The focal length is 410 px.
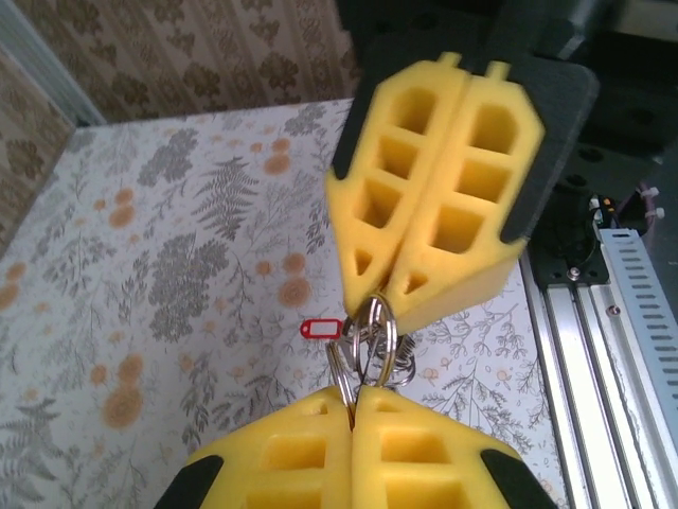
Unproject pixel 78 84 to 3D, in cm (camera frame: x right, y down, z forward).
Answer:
(-48.2, -31.2, 74.5)

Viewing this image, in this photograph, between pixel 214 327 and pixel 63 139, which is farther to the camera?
pixel 63 139

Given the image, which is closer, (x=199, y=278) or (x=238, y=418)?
(x=238, y=418)

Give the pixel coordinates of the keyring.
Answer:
[371, 339]

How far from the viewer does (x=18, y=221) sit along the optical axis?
2.154 feet

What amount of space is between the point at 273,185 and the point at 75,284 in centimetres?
29.5

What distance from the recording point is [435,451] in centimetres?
7.1

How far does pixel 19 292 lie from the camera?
0.553m

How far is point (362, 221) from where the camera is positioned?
109mm

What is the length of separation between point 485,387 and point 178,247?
0.413 meters

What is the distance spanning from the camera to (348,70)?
2.261 ft

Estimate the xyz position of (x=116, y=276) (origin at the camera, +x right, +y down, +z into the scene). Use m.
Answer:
(-0.299, 0.028, 0.541)

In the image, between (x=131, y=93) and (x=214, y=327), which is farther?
(x=131, y=93)

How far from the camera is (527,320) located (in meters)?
0.421

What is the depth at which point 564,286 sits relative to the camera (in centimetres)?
43.2

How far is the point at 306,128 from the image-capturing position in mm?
640

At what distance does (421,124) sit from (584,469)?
0.374 m

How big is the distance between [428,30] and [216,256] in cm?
47.2
